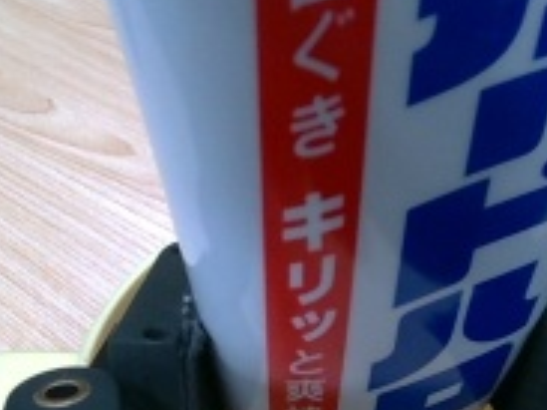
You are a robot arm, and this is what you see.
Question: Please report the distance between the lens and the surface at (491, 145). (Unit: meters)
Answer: 0.051 metres

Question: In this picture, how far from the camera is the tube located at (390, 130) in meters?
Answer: 0.048 metres

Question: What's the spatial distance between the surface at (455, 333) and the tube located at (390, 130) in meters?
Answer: 0.030 metres

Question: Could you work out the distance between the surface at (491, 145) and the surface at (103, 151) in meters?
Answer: 0.256 metres

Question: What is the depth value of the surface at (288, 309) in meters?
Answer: 0.062 metres

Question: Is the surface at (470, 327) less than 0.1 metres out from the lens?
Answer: yes

